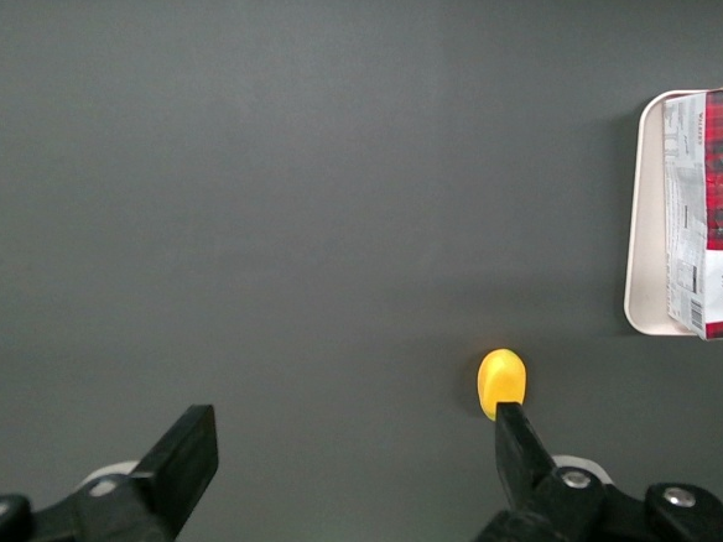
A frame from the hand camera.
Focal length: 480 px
<question>distance from fingertips to the red tartan cookie box @ (707, 124) (centimeters)?</question>
<answer>44.0cm</answer>
